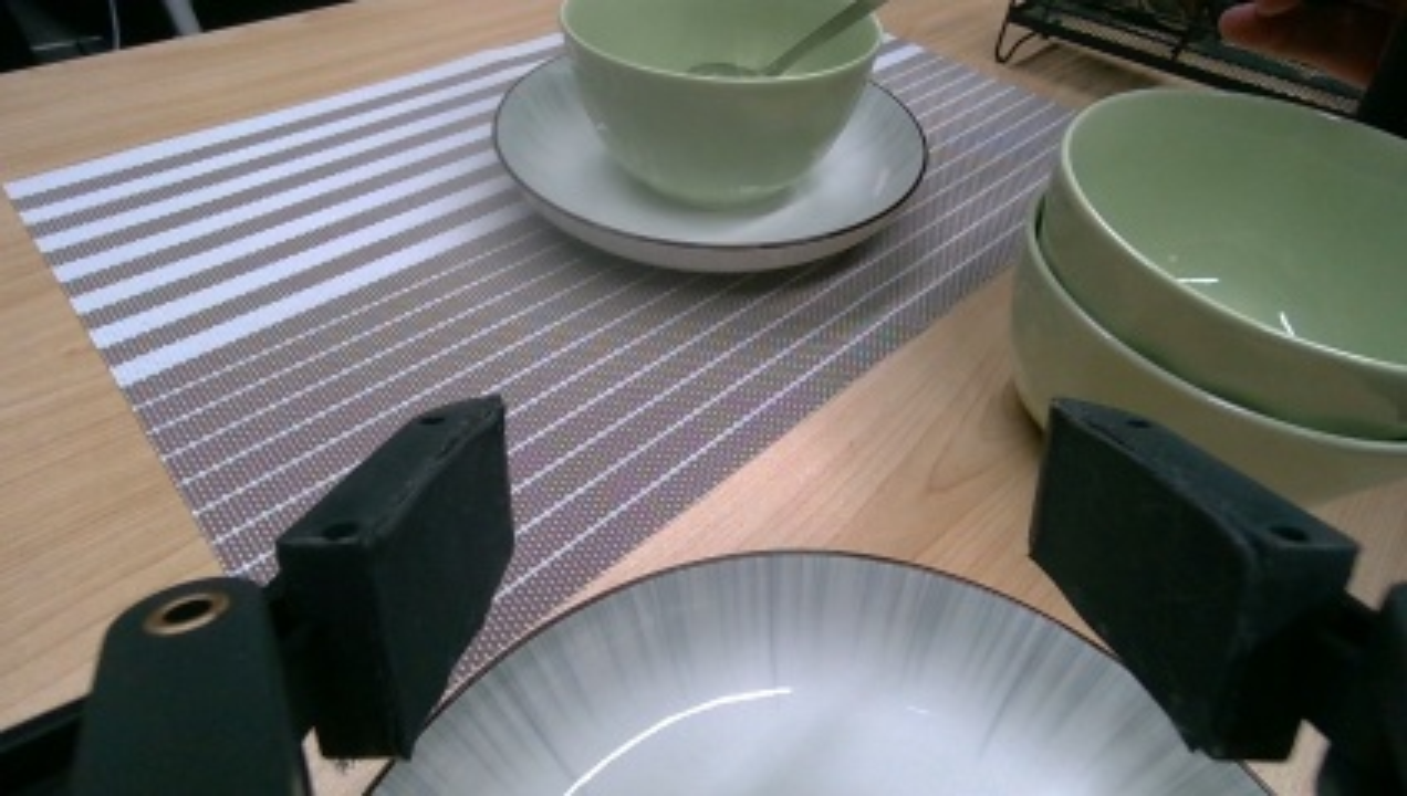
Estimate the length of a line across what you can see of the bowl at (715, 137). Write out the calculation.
Physical span ~ 12.2 cm
Edges: (582, 102), (857, 102)
Span in pixels = 857 - 582 = 275 px
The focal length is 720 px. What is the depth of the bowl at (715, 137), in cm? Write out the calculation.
Depth = focal length * physical span / span in pixels = 720 * 12.2 / 275 = 31.9 cm
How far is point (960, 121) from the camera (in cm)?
44.9
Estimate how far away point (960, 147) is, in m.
0.43
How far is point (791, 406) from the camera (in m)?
0.30
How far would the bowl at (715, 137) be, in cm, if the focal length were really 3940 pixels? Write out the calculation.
Depth = focal length * physical span / span in pixels = 3940 * 12.2 / 275 = 174.8 cm
